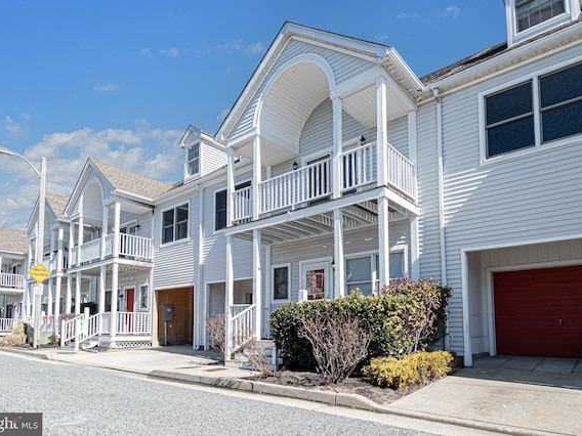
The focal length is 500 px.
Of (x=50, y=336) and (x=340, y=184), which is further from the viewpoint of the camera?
(x=50, y=336)

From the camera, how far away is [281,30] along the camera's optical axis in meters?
13.3

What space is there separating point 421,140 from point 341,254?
3564mm

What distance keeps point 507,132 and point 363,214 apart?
364 cm

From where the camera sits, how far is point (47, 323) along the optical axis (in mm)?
24908

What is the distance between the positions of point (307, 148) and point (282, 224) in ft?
9.54

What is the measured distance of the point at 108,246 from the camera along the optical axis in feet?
68.7

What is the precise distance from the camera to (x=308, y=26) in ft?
41.4

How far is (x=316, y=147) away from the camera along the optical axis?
571 inches

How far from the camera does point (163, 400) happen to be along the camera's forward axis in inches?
323

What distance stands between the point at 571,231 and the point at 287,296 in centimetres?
809

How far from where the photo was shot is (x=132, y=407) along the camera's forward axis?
7549mm

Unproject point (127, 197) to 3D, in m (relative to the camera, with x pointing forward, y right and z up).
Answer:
(20.91, -6.82, 0.88)

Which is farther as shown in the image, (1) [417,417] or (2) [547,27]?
(2) [547,27]

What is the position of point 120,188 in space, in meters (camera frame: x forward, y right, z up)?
(20.70, -7.05, 1.21)

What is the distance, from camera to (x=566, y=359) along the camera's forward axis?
10.8 metres

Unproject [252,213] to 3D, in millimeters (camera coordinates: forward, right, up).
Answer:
(13926, -1071, 130)

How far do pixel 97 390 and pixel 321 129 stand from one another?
8916mm

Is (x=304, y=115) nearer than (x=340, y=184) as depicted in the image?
No

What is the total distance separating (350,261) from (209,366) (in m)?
4.59

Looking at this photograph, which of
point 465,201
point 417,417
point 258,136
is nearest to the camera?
point 417,417

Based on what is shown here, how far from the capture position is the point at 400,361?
28.4ft

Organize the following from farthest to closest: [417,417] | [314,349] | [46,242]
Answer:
[46,242] > [314,349] > [417,417]
